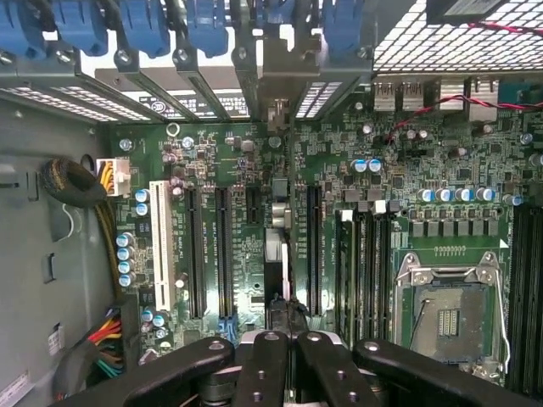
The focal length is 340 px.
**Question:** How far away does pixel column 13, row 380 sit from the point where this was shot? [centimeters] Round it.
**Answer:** about 15 cm

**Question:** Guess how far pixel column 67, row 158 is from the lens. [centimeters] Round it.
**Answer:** about 19 cm

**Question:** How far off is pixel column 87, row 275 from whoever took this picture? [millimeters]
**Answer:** about 205 mm

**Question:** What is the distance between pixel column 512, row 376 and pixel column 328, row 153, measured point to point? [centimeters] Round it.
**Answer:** about 21 cm

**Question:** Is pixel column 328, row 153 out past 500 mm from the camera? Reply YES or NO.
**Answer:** NO

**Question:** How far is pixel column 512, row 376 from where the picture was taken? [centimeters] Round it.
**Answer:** about 24 cm

